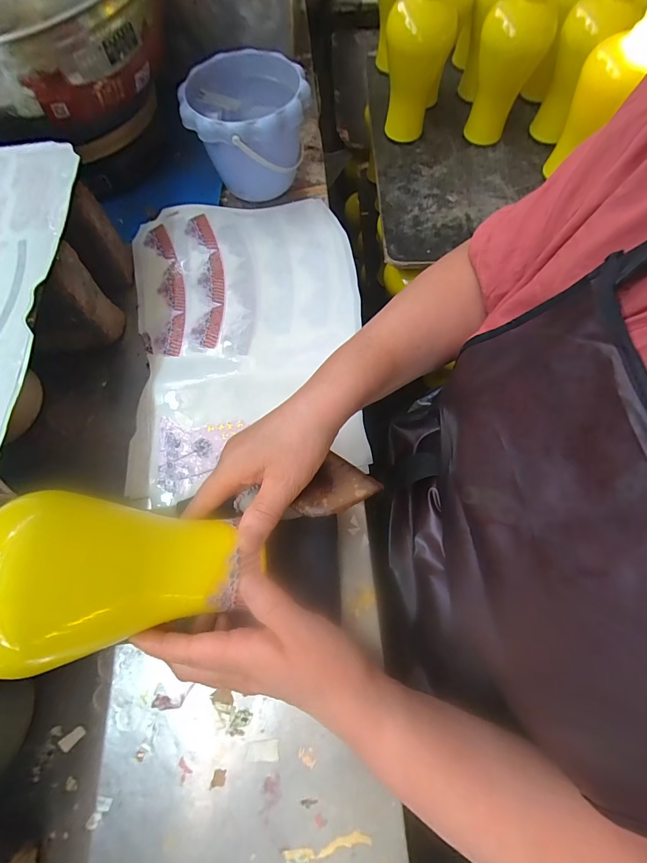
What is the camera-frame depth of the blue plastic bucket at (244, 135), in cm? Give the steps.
Opposite edges: (248, 48), (248, 203)
Actual size across the view ≈ 20.8 cm
Size in pixels = 203 - 48 = 155 px
Focal length ≈ 360 px
Distance = focal length × actual size / size in pixels = 360 × 20.8 / 155 = 48.3 cm
